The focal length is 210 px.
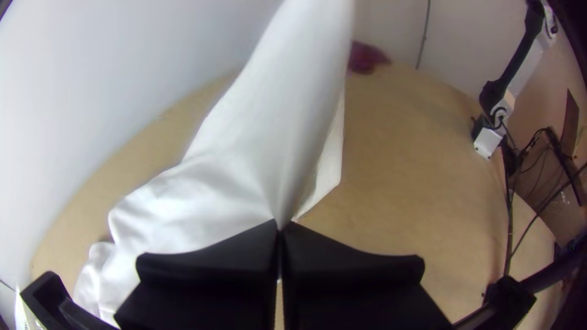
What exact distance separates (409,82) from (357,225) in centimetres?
47.0

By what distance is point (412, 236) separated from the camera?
8.82 inches

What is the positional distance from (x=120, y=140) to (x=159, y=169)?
10.99 inches

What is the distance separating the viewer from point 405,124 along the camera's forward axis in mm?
361

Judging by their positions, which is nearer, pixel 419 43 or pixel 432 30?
pixel 432 30

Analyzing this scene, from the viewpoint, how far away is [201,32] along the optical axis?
1.672 feet

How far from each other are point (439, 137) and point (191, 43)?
682 millimetres

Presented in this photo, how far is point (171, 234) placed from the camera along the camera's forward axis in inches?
9.82

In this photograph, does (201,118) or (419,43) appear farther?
(419,43)

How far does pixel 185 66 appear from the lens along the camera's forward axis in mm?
535

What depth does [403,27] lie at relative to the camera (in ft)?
3.28

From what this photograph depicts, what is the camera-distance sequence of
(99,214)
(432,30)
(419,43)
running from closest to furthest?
(99,214) → (432,30) → (419,43)

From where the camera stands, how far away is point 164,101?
1.758ft

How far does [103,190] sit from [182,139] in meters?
0.20

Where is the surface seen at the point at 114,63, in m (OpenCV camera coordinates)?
(-0.410, -0.265, 0.356)

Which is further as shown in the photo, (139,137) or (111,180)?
(139,137)

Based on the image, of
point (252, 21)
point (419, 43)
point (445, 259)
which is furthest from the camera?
point (419, 43)

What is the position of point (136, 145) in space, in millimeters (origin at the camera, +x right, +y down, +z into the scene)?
(-315, -53, 390)

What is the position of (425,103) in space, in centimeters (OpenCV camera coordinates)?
(36.0, -16.0, 40.7)

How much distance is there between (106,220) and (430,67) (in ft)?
5.28

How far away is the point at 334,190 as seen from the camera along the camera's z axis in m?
0.28

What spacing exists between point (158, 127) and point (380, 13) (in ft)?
5.70

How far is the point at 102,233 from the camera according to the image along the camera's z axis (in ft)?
0.84
